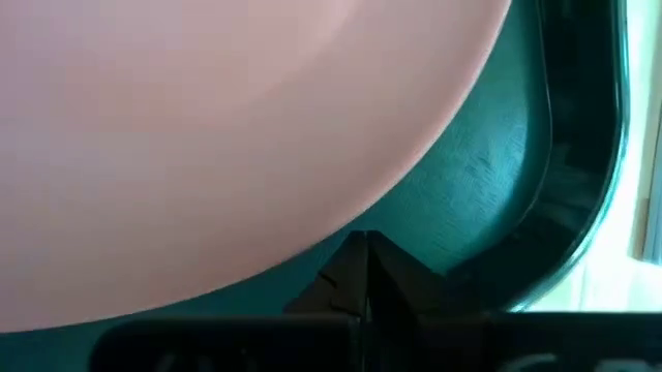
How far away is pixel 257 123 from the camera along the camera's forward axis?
97mm

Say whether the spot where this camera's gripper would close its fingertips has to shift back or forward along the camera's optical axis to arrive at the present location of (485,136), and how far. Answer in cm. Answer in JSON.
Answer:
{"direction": "forward", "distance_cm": 2.8}

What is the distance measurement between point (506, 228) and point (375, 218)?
68mm

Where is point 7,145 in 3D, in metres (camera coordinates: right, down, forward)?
(-0.077, -0.010, 0.078)

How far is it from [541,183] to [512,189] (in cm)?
1.8

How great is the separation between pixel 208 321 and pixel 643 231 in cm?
25.7

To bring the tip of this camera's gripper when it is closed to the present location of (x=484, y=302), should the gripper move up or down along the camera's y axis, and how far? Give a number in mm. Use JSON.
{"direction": "down", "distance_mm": 27}

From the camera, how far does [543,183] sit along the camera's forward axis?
155mm

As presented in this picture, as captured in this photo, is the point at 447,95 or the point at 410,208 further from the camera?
the point at 410,208

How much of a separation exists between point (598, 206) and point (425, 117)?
10.5cm

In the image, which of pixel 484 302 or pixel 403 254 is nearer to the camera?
pixel 403 254

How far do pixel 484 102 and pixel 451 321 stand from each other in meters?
0.11

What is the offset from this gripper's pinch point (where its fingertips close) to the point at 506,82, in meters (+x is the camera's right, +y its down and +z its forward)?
(0.059, -0.062, 0.027)

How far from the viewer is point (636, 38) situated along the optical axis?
0.17m

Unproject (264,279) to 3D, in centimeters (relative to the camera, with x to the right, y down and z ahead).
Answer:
(-2.4, 3.0, 11.1)

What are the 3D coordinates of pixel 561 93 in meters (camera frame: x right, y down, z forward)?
(0.097, -0.041, 0.145)

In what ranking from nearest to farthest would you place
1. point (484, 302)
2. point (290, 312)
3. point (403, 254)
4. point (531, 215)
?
point (290, 312)
point (403, 254)
point (484, 302)
point (531, 215)

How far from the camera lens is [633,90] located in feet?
0.56

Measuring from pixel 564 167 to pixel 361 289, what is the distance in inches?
5.21

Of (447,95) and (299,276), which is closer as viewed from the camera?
(447,95)

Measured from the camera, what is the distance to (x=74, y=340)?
91 mm

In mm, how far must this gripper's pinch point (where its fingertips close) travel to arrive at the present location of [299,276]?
26

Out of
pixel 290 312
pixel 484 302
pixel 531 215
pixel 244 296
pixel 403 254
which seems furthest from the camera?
pixel 531 215

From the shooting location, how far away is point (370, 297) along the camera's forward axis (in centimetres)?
9.0

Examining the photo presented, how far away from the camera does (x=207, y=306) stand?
0.10 metres

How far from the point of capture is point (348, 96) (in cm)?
10.0

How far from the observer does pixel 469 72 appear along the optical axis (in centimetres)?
9.4
